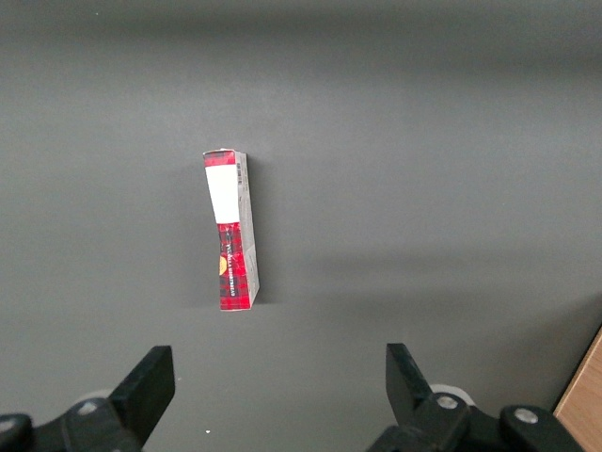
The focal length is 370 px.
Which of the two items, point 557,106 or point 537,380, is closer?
point 557,106

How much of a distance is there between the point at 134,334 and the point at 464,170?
1.807ft

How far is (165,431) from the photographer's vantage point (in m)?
0.626

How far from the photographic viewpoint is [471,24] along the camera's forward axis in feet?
1.566

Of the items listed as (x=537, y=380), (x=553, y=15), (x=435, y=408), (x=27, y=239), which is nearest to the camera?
(x=435, y=408)

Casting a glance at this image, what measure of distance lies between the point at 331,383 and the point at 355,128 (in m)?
0.397

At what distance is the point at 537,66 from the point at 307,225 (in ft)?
1.243

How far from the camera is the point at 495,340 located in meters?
0.570

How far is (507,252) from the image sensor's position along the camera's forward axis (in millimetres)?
539

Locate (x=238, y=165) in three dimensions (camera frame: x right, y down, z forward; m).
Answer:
(-0.081, -0.081, 0.451)

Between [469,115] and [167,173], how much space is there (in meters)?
0.429

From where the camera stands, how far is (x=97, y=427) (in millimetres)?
88

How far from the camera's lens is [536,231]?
0.533 meters

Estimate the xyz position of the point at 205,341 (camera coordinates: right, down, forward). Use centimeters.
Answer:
(-15.3, 17.2, 56.8)

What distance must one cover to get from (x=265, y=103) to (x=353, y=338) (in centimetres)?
37.3

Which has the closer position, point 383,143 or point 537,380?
point 383,143

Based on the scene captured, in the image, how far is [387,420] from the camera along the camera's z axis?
0.645 meters

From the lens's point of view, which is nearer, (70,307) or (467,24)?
(467,24)

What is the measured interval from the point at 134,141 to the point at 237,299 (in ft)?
0.864

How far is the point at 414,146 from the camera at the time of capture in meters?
0.509

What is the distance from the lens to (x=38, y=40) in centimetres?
48.2

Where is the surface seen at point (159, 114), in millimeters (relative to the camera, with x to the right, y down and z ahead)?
(-199, -160, 501)

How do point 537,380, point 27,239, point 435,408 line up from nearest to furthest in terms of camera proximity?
point 435,408
point 27,239
point 537,380
